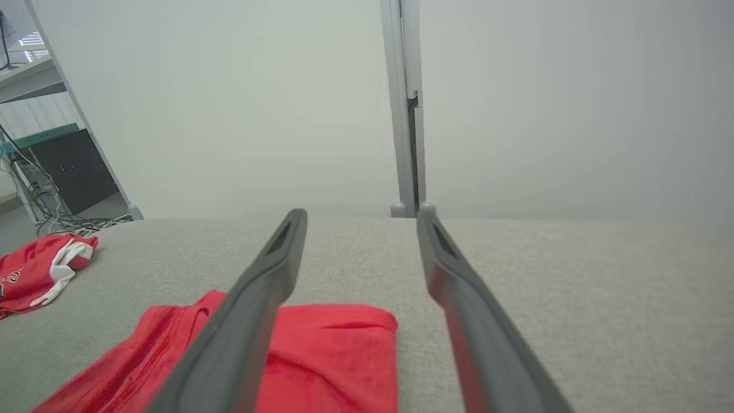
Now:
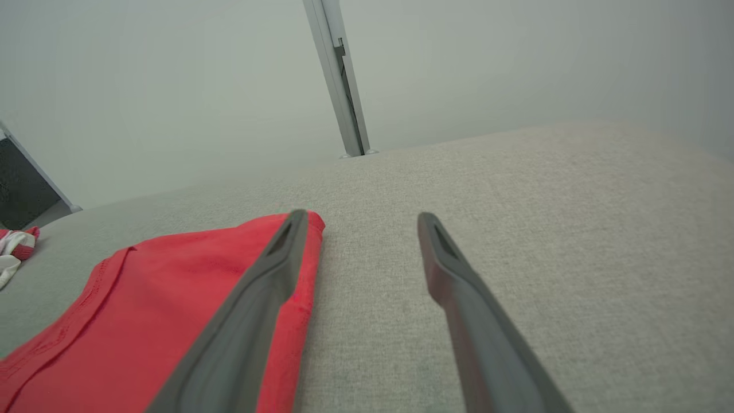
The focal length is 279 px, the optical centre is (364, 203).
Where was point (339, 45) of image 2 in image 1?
[413, 97]
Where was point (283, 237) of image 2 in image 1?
on the gripper
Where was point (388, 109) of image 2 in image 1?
[452, 165]
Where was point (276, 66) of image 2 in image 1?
[346, 109]
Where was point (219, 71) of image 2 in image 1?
[291, 107]
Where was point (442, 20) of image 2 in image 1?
[526, 86]
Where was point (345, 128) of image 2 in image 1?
[403, 176]
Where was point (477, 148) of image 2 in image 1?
[567, 241]
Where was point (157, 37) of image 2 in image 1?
[240, 68]
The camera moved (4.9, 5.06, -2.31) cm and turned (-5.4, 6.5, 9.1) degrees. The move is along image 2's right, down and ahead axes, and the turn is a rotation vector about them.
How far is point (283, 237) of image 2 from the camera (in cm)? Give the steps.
Same point in image 1: it moves with the camera, so can't triangulate
Estimated depth ~ 9.2 cm
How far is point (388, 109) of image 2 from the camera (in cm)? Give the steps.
Same point in image 1: (452, 165)
Lens distortion: small
Without the rotation = (452, 165) rotated by (5.4, -6.5, -9.1) degrees = (411, 128)
Shift in x = 411 - 388 = 23 px
Pixels from centre = 411 - 364 = 47 px
Depth = (focal length * move right - pixels from centre * move ahead) / shift = (279 * 4.9 - 47 * (-2.31)) / 23 = (1367.1 - (-108.57)) / 23 = 1475.67 / 23 = 64.2 cm
